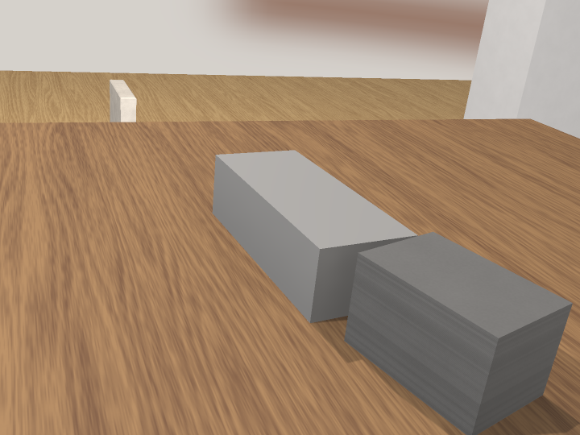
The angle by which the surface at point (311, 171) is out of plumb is 90 deg.
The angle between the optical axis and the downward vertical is 66 deg.
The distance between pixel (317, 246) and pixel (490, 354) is 7.2 centimeters.
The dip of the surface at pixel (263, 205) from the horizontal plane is 90 deg.
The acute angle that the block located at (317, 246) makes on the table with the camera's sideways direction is 63 deg.
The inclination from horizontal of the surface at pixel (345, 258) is 90 deg.
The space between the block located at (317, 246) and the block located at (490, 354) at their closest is 0.7 centimeters.
